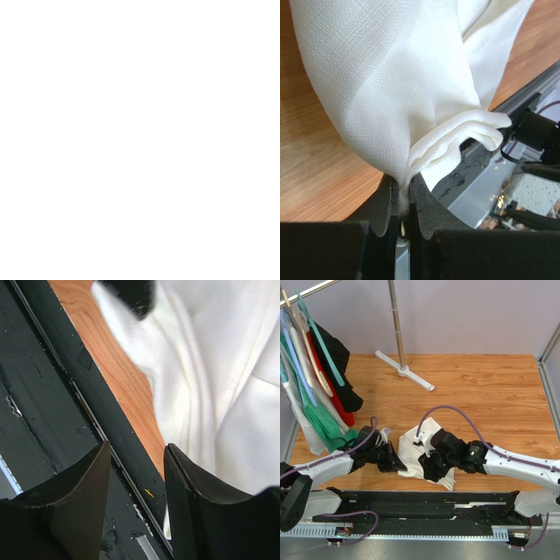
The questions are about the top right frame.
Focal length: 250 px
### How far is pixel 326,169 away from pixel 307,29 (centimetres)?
distance from pixel 326,169 to pixel 307,29 is roughly 8 centimetres

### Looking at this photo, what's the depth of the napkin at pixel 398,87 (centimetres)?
Measured from the camera, the napkin at pixel 398,87 is 13 centimetres away.

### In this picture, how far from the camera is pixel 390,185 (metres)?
From the lens, pixel 390,185 is about 0.11 metres away.

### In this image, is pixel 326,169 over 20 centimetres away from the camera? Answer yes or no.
No.

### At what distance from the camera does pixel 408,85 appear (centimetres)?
Looking through the camera, pixel 408,85 is about 14 centimetres away.

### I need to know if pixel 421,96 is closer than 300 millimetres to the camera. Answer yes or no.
Yes.

